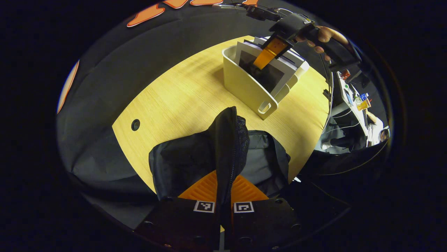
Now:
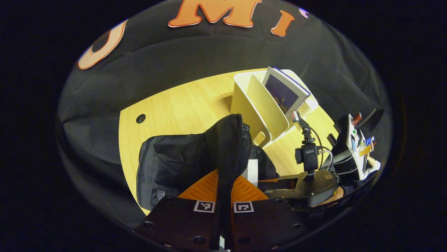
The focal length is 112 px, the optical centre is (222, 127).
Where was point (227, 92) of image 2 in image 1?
[213, 67]
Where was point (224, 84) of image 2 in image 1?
[206, 60]
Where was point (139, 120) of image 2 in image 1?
[135, 127]
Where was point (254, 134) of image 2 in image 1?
[258, 106]
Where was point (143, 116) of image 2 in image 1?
[136, 121]
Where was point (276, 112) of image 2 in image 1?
hidden
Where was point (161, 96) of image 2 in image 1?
[146, 93]
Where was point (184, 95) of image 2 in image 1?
[169, 84]
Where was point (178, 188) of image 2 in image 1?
hidden
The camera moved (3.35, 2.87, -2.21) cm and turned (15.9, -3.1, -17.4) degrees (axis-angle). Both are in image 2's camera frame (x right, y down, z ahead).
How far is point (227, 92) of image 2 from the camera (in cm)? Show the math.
Match in image 1: (213, 67)
Lens distortion: too large to triangulate
Depth ≈ 49.2 cm
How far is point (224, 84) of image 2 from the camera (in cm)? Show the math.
Match in image 1: (206, 60)
Lens distortion: too large to triangulate
Depth ≈ 51.4 cm
